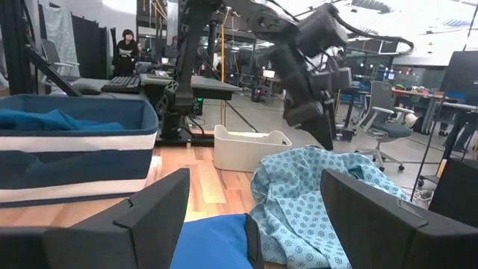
- remaining stroke from fingertips to the blue cloth at (17, 120) (mm): 218
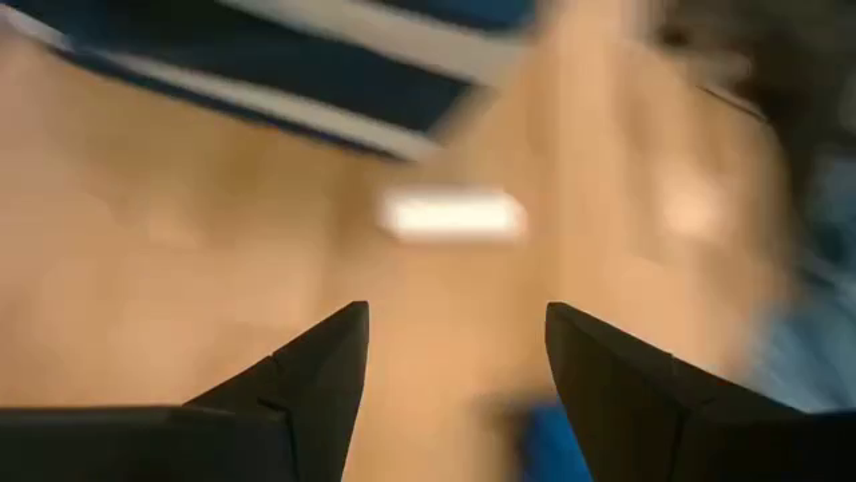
- remaining stroke from fingertips to the small white roll at (430, 214) (mm): 137
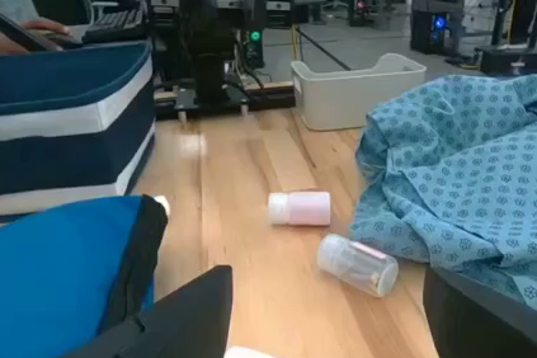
- remaining stroke from fingertips to the small vial at (366, 267) (mm): 187
